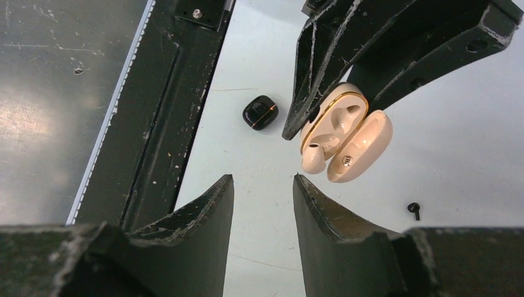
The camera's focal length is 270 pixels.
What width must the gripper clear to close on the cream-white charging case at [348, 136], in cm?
4.9 centimeters.
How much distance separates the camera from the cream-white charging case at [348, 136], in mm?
163 millimeters.
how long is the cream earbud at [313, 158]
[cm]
1.9 centimeters.
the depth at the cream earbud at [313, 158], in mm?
156 millimeters.
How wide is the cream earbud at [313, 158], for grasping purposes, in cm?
1.3 centimeters.
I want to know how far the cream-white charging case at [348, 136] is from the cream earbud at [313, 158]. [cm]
2.7 centimeters.
